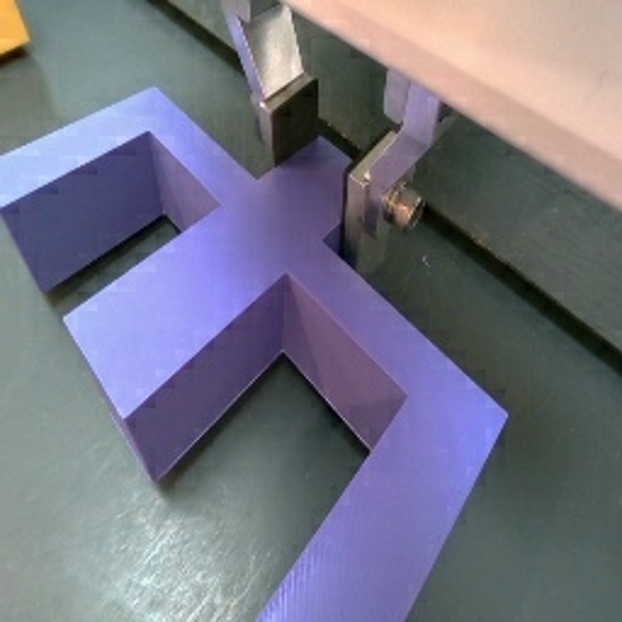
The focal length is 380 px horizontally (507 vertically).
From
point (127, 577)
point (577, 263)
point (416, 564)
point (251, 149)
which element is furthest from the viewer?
point (251, 149)

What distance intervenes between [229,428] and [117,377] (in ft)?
0.137

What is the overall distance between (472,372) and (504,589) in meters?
0.055

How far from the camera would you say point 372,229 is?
0.397 ft

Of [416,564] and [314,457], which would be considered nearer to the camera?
[416,564]

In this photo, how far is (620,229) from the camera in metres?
0.141

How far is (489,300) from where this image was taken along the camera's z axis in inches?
6.25

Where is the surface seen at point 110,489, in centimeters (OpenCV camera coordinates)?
(-5.9, 4.1, 11.5)

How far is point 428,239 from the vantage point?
0.565ft

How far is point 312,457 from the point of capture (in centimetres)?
12.4

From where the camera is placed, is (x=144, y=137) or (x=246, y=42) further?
(x=144, y=137)

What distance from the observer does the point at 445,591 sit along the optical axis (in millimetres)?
109

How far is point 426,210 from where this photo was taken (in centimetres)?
18.0

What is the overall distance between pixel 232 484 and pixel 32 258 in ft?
0.309

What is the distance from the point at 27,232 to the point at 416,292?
14.5 cm

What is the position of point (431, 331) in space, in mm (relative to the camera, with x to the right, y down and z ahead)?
(50, 6, 150)

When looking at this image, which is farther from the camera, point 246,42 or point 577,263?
point 577,263

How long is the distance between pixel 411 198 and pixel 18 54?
234 mm

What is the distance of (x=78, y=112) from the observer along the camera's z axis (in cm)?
19.5

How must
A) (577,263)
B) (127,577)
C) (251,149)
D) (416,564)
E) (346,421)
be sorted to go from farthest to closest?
(251,149) → (577,263) → (346,421) → (127,577) → (416,564)

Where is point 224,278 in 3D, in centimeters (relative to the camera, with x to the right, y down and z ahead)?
(-2.4, -0.7, 11.3)

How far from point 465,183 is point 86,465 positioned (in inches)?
6.50

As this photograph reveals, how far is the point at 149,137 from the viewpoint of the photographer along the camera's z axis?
14.5 cm
